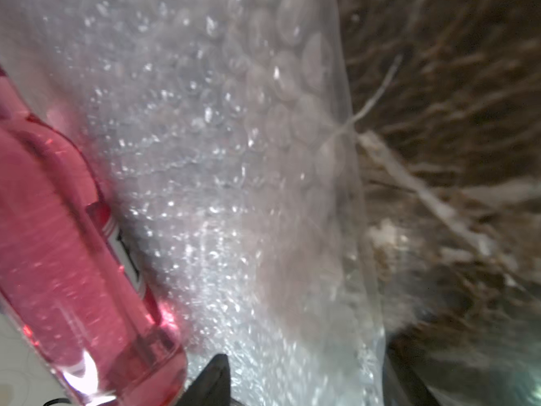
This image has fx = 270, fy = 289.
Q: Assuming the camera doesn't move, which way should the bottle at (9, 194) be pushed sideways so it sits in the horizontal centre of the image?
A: right
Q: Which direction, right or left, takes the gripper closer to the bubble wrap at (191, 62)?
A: left
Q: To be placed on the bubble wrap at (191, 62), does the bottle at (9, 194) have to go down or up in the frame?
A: up
